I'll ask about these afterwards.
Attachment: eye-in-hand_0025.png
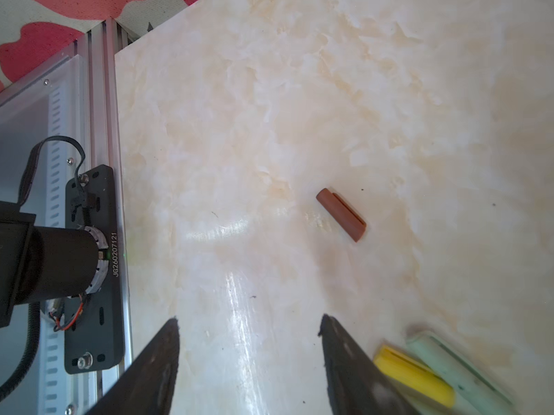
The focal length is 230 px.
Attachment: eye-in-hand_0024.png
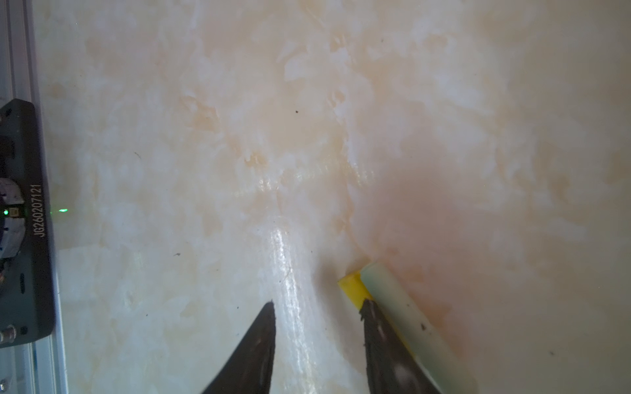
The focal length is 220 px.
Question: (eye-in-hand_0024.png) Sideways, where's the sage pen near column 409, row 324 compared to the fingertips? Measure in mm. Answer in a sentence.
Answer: The arm's lateral step to align the jaws with the sage pen near column 409, row 324 is 41 mm right.

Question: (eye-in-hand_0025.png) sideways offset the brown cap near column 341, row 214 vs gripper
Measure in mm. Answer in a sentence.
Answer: The lateral shift required before the jaws line up with the brown cap near column 341, row 214 is 70 mm right.

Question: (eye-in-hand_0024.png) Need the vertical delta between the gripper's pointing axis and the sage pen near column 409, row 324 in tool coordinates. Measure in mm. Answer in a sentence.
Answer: In the end effector frame, the vertical misalignment between the approach axis and the sage pen near column 409, row 324 is 6 mm down.

